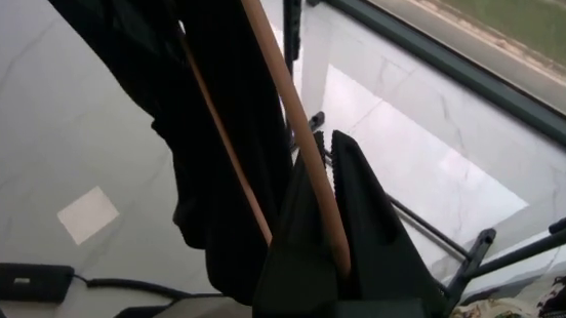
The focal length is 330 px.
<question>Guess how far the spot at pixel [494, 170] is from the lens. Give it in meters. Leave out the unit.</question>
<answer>1.169</answer>
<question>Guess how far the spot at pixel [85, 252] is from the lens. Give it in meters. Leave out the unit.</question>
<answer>1.053</answer>
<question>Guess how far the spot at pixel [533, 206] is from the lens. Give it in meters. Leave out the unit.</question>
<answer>1.105</answer>
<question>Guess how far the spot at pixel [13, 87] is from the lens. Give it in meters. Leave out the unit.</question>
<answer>1.325</answer>
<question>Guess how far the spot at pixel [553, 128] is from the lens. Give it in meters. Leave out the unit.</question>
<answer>1.196</answer>
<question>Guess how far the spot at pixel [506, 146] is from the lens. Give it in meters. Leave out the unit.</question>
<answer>1.210</answer>
